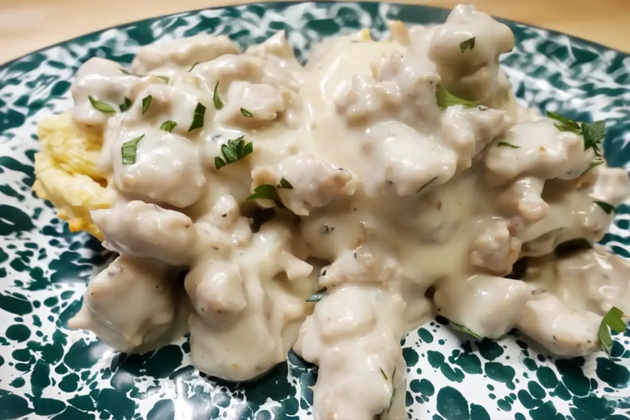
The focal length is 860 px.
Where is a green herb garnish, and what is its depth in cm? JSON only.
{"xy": [582, 130], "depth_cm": 27.7}
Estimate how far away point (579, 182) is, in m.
0.281
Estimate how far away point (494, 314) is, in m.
0.262
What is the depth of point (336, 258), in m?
0.266
